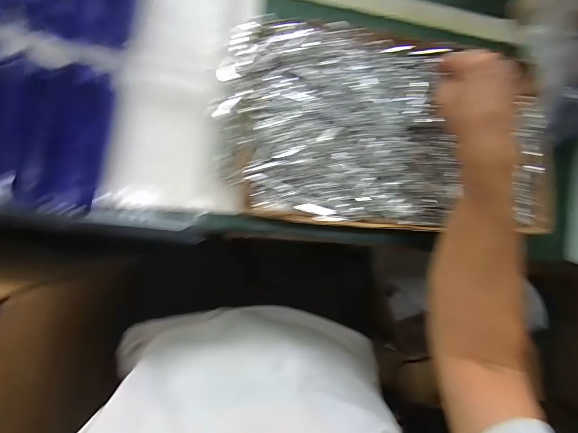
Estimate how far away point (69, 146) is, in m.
0.33
